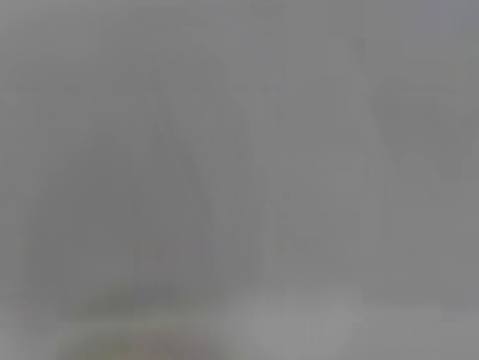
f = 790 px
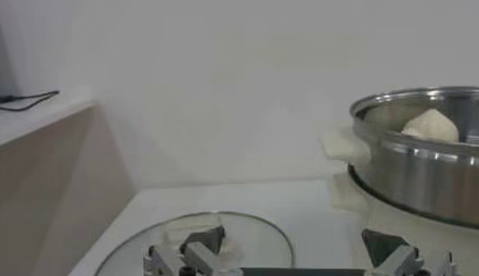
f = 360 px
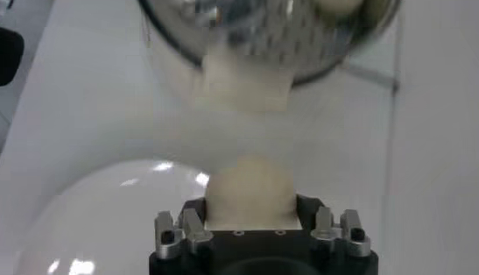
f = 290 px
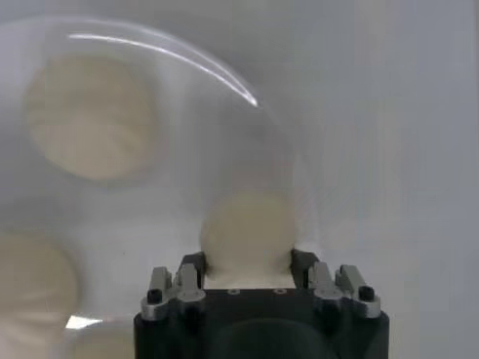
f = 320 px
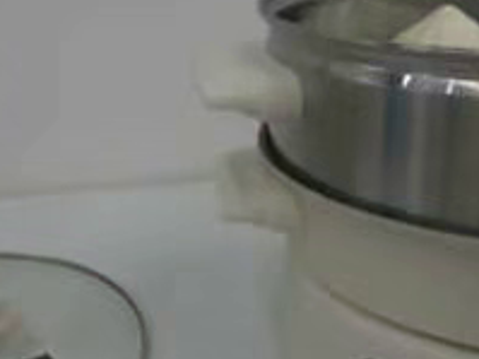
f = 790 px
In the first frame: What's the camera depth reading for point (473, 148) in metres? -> About 0.312 metres
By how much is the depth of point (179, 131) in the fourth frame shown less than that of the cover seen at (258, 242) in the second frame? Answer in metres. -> 0.321 metres
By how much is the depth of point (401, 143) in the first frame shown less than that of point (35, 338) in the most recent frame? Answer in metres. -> 0.222 metres
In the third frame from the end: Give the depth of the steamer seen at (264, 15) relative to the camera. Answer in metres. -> About 0.336 metres
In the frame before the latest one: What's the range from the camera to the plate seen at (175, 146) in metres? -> About 0.238 metres
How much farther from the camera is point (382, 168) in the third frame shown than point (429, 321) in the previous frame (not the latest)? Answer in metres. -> 0.199 metres
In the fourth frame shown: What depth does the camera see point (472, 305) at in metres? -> About 0.330 metres
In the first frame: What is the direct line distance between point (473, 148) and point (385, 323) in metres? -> About 0.074 metres
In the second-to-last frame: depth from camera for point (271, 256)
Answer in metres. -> About 0.225 metres
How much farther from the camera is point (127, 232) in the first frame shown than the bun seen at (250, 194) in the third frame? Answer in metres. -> 0.056 metres
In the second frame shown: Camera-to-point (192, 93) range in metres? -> About 0.744 metres
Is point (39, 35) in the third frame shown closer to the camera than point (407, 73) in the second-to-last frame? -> No
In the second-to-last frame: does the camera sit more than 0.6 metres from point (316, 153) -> No
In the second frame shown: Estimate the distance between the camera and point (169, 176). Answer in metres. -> About 0.808 metres
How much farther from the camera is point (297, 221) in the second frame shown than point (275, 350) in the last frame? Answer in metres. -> 0.094 metres
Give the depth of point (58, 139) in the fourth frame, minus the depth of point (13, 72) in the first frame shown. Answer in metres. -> -0.053 metres
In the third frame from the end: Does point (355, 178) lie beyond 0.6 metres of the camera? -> No
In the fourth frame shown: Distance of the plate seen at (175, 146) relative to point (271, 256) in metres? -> About 0.106 metres
